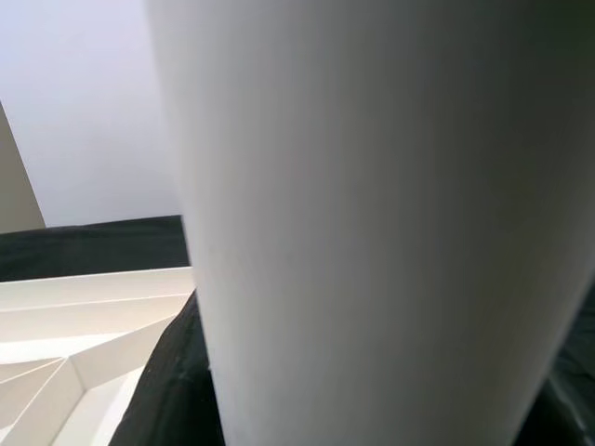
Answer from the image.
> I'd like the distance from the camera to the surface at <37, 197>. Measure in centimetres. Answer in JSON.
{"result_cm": 57.7}
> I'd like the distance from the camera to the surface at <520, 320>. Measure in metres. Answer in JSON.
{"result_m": 0.053}
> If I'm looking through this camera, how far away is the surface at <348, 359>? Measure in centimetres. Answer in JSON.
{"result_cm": 5.3}
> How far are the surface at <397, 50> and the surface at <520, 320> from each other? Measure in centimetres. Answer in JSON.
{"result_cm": 4.1}
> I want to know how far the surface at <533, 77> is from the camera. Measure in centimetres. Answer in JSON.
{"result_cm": 4.1}
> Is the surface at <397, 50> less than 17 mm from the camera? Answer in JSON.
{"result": false}
